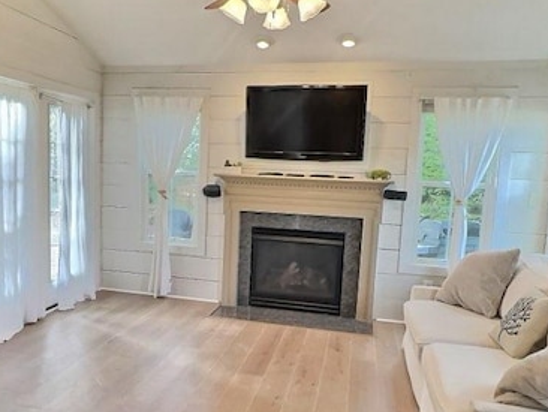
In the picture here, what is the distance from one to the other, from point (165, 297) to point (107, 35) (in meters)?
2.60

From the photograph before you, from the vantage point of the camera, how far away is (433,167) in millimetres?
4859

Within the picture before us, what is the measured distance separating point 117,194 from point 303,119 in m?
2.09

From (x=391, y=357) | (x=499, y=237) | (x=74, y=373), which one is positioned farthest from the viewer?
(x=499, y=237)

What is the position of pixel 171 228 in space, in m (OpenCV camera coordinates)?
(-1.06, 0.23, 5.31)

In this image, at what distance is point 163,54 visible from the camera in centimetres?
498

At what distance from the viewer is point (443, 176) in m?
4.85

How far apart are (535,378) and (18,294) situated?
3.62m

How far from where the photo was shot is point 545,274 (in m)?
3.38

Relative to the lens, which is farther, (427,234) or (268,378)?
(427,234)

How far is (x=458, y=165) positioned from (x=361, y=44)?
1337 mm

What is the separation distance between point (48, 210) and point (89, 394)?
2.00 meters

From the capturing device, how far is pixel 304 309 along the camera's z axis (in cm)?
507

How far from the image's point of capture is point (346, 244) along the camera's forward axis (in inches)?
194

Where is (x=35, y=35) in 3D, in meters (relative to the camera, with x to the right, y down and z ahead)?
(-1.93, -1.38, 4.10)

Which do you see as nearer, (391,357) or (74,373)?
(74,373)

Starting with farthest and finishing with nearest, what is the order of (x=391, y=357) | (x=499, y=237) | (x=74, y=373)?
(x=499, y=237) > (x=391, y=357) > (x=74, y=373)

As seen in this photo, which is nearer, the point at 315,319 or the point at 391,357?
the point at 391,357

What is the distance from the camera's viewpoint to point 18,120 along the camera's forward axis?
395cm

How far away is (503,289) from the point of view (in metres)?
3.71

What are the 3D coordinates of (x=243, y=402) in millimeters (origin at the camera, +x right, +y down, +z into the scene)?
(-187, 1173, 3079)

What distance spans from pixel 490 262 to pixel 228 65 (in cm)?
288

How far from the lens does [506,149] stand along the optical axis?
15.5 ft
